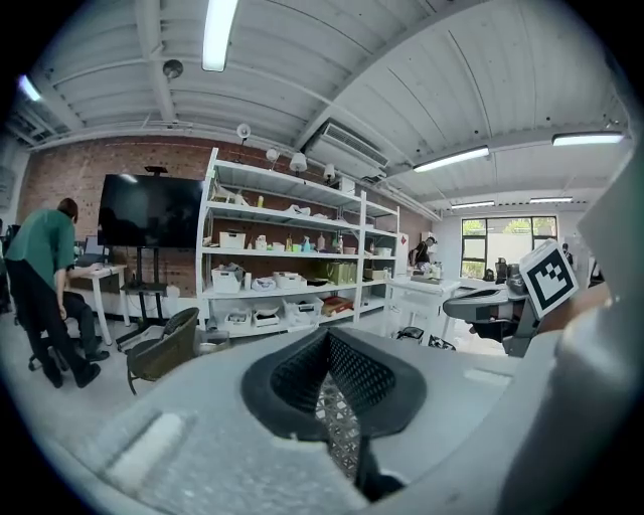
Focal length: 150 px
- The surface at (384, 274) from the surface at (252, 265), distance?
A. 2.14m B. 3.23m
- A
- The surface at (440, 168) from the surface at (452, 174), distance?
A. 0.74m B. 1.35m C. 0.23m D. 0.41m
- D
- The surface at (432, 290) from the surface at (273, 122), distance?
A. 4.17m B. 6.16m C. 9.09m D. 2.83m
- D
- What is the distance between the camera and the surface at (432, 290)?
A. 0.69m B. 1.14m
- B
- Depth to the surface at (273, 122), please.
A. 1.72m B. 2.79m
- A
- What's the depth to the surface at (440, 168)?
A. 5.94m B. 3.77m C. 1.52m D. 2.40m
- D
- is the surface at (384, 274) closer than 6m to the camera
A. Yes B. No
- A
